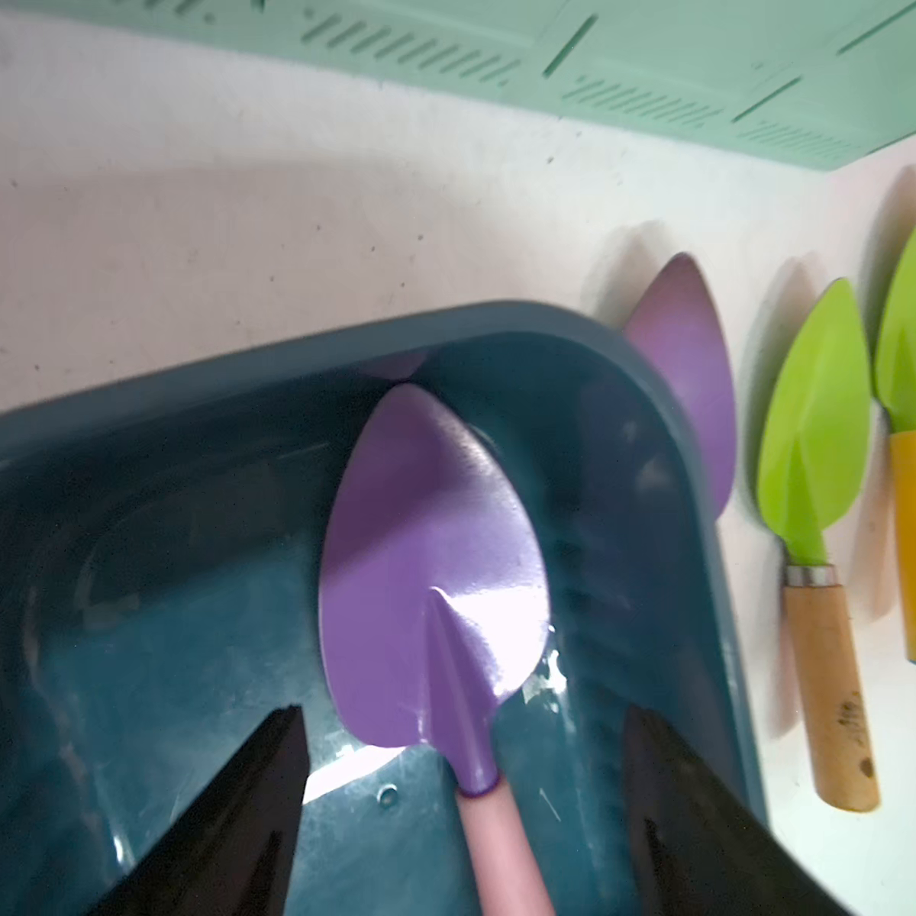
**Question:** Is the purple shovel at (x=435, y=593) positioned less than 4 centimeters from the arm's fingertips? True or false?
**Answer:** False

